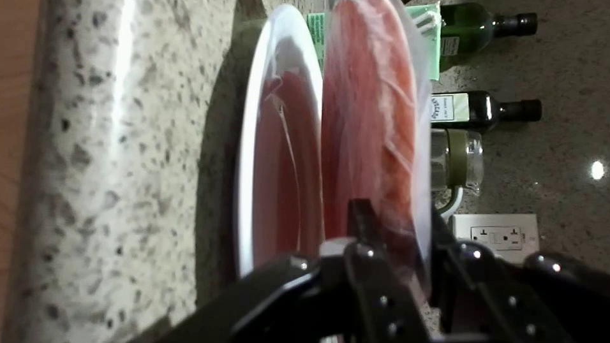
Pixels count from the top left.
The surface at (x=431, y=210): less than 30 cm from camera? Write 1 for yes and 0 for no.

1

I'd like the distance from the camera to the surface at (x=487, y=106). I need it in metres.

0.668 m, roughly.

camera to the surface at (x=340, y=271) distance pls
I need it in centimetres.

About 12.6 cm.

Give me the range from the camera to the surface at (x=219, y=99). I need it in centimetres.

Estimated at 19.3 cm.

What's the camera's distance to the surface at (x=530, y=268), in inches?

Depth: 4.7 in.

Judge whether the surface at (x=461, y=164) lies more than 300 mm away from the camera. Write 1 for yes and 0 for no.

1

